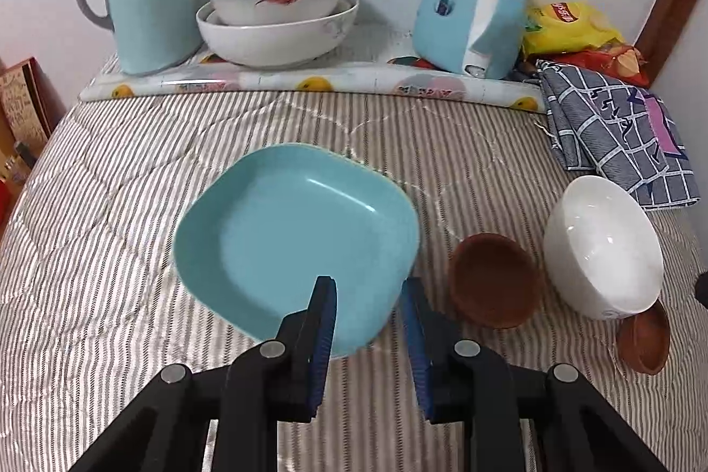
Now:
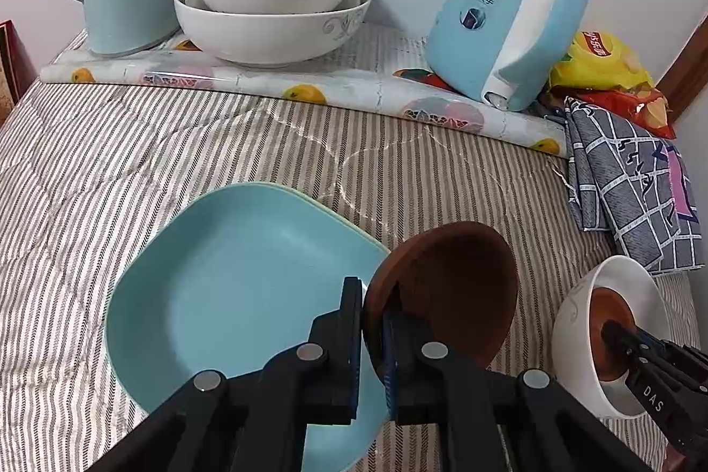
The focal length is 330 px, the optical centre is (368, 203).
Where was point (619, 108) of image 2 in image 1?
[592, 65]
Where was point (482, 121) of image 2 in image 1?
[464, 89]
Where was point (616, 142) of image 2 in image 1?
[587, 91]
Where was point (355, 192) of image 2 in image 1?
[363, 153]
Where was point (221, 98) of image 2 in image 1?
[247, 95]
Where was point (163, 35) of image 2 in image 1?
[188, 53]
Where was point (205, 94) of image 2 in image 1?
[233, 94]
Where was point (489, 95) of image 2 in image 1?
[468, 68]
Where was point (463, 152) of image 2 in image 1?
[451, 116]
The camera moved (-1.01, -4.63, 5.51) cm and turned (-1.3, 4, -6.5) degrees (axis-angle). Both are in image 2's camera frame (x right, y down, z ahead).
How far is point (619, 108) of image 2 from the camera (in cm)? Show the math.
Match in image 1: (592, 65)
Lens distortion: too large to triangulate
Estimated depth ~ 32.4 cm
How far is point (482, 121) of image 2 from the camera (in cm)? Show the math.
Match in image 1: (464, 89)
Lens distortion: too large to triangulate
Estimated depth ~ 28.3 cm
